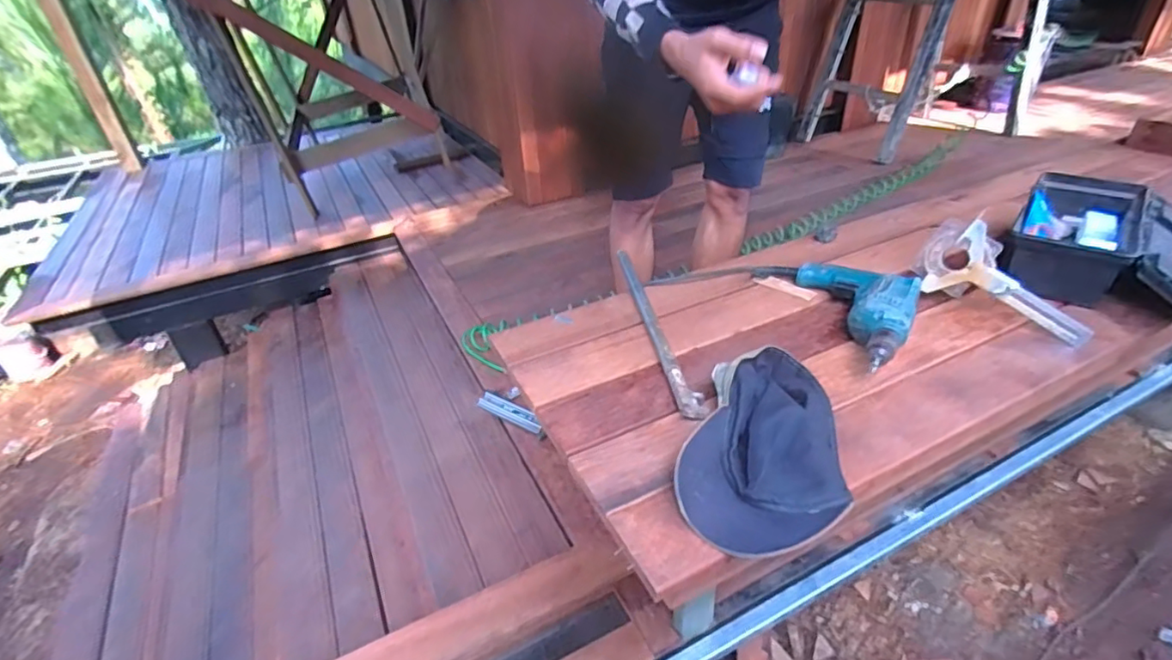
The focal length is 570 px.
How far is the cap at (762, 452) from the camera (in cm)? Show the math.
Edges: (766, 345), (765, 557)
Real size ≈ 22.5 cm
Apparent size = √((766 - 765)² + (557 - 345)²) = 212 px
Distance from the camera = focal length · real size / apparent size = 570 · 22.5 / 212 = 60.5 cm
